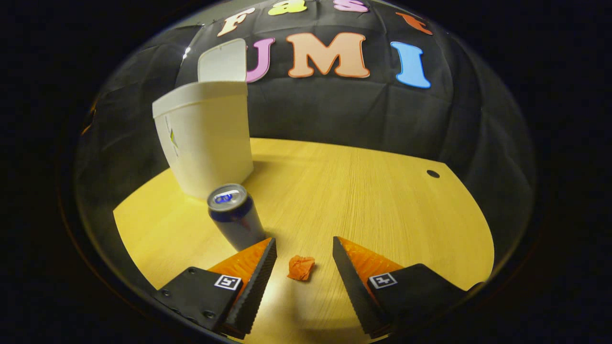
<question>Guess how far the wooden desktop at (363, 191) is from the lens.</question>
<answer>0.339 metres</answer>
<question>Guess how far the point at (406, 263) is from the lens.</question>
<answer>0.174 metres</answer>
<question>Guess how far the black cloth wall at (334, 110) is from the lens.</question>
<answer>0.597 metres</answer>
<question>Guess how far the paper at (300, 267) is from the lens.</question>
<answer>0.178 metres</answer>
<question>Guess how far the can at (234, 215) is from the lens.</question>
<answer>0.160 metres</answer>
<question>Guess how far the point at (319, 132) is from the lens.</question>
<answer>0.684 metres</answer>
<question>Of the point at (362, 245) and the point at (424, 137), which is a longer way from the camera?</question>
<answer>The point at (424, 137)</answer>
